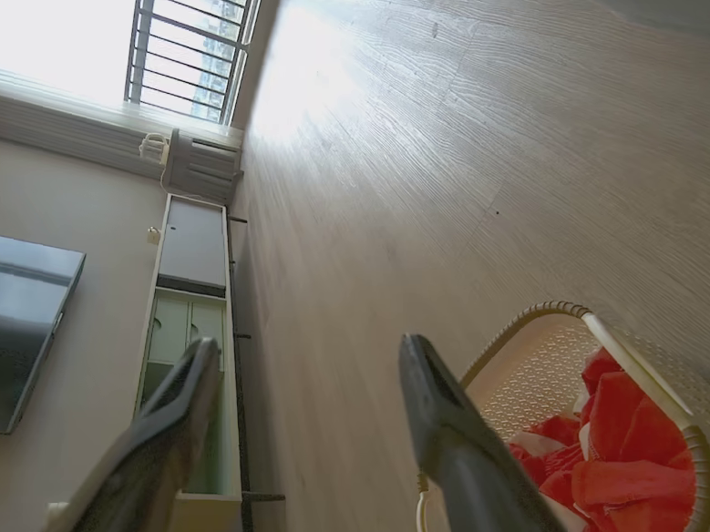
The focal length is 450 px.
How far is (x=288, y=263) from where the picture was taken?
5.851 feet

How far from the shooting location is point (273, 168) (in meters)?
2.340

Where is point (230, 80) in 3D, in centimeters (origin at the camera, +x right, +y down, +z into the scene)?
(-96.6, -143.5, 340.7)

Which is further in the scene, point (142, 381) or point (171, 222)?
point (171, 222)

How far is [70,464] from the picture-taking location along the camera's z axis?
1471 mm

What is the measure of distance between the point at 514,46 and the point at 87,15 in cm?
352.2

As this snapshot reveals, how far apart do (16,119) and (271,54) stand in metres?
1.945

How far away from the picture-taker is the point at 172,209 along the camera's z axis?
2.411 meters

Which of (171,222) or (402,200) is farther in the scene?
(171,222)

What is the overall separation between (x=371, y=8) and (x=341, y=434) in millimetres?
1268

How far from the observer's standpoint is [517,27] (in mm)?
778

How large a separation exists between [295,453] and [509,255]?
3.279 feet

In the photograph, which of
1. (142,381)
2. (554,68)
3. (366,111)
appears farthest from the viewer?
(142,381)

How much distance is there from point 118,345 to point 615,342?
208.4cm

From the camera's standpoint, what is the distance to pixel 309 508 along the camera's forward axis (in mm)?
1208

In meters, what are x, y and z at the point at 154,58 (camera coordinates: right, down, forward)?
(-1.507, -1.565, 3.248)

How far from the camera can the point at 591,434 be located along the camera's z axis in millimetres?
453

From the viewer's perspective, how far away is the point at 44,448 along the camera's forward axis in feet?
4.845

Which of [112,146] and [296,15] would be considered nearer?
[296,15]

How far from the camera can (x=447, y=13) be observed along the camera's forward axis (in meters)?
0.990

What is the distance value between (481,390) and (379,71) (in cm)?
104.1

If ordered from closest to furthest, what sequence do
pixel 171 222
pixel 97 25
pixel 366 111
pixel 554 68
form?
pixel 554 68, pixel 366 111, pixel 171 222, pixel 97 25

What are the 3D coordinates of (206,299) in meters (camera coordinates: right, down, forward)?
(-0.662, 0.149, 1.938)
